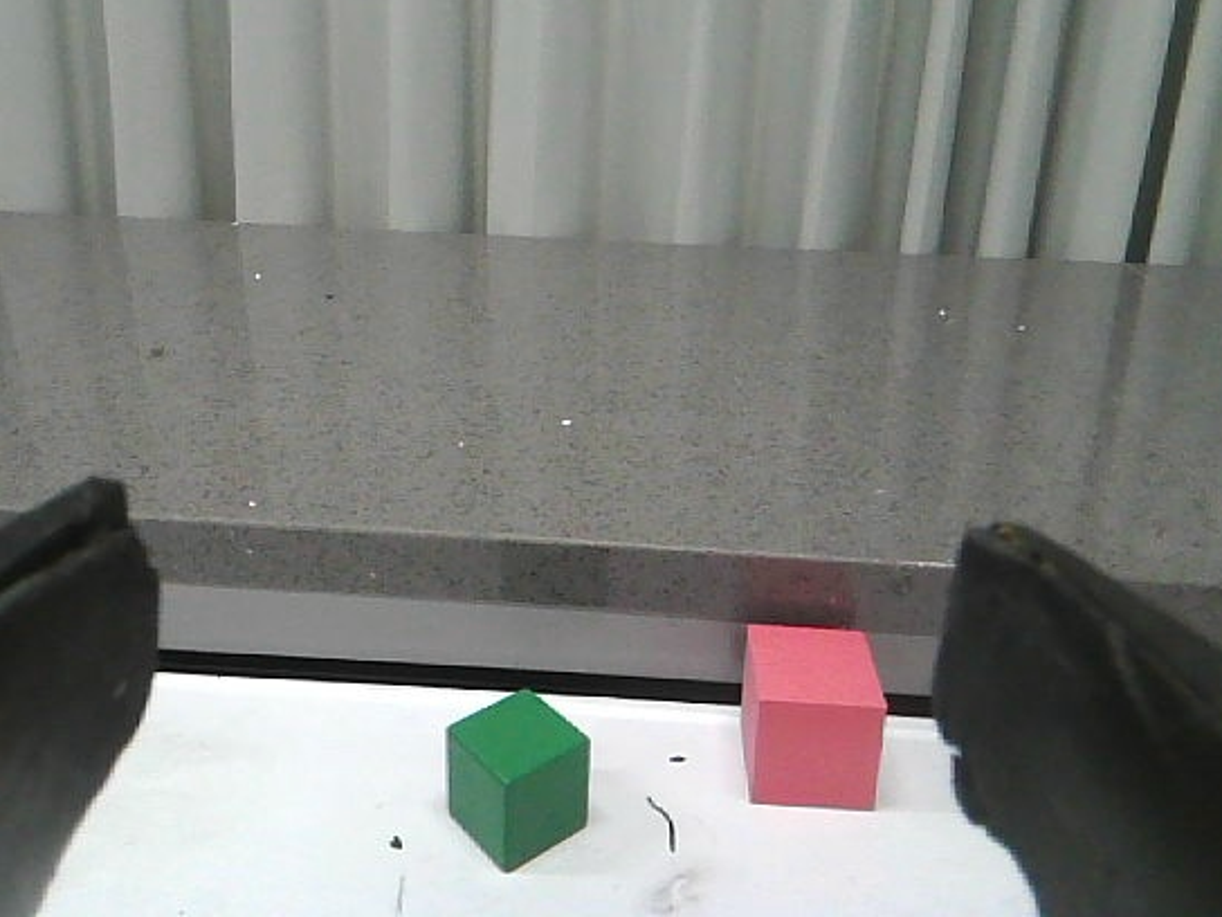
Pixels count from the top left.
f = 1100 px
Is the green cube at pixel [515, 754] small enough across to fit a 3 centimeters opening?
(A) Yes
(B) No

B

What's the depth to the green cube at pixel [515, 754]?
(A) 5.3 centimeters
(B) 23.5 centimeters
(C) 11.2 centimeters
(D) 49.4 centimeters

D

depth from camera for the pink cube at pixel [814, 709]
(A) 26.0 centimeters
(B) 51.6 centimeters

B

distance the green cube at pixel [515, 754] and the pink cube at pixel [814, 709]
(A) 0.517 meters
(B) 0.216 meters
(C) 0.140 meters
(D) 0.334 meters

C

